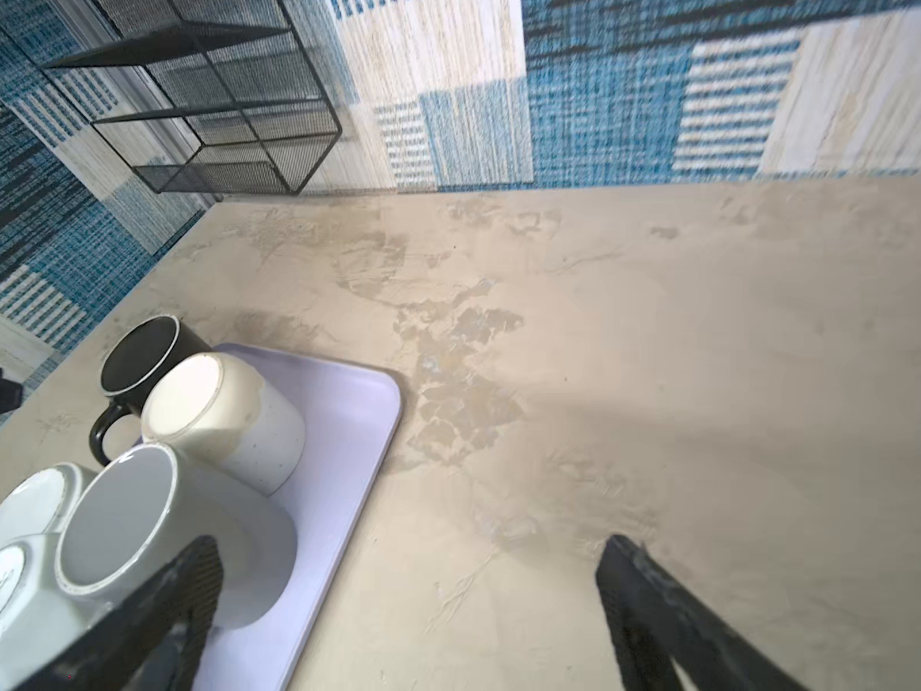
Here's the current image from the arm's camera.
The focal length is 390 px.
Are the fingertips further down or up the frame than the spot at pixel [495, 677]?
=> The fingertips are further up in the frame.
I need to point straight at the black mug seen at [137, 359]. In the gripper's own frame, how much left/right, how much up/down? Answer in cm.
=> Shift 22.4 cm left and 7.1 cm down.
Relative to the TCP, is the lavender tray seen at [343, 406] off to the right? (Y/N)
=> N
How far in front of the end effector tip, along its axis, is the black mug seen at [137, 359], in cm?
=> Still 22.4 cm.
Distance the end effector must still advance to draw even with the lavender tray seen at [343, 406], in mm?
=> It's 225 mm.
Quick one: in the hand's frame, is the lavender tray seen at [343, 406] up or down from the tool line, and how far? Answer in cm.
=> It's 11.9 cm down in the gripper's frame.
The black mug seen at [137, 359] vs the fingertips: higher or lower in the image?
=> The black mug seen at [137, 359] is higher in the image.
